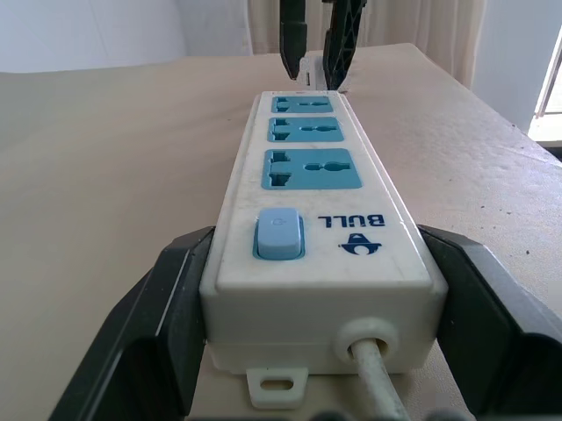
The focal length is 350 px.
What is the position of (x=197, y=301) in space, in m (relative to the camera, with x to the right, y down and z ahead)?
(-0.018, 0.019, 0.076)

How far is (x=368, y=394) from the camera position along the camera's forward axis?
74mm

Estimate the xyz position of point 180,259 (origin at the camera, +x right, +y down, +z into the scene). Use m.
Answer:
(-0.022, 0.010, 0.075)

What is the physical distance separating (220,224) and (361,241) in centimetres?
3.8

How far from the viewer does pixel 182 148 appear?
0.242 meters

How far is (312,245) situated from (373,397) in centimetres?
3.6

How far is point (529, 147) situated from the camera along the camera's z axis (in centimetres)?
20.3

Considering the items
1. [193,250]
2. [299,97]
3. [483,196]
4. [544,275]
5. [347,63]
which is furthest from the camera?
[347,63]

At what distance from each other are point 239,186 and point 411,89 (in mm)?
280

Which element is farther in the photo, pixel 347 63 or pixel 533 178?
pixel 347 63

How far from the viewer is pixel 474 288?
0.067 metres

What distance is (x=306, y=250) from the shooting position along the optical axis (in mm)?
85

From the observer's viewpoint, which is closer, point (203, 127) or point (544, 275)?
point (544, 275)

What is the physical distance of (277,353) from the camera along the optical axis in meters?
0.088

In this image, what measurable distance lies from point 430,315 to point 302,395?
3.9cm

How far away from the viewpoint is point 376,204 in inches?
3.97

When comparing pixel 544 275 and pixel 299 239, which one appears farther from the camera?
pixel 544 275

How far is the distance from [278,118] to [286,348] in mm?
119

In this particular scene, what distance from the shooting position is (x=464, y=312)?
70 mm

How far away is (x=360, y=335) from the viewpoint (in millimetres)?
79

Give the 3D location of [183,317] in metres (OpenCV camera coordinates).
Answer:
(-0.019, 0.020, 0.066)

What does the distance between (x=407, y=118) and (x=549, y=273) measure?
0.172 meters

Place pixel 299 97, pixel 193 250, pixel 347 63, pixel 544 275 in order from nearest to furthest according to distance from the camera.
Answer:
1. pixel 193 250
2. pixel 544 275
3. pixel 299 97
4. pixel 347 63
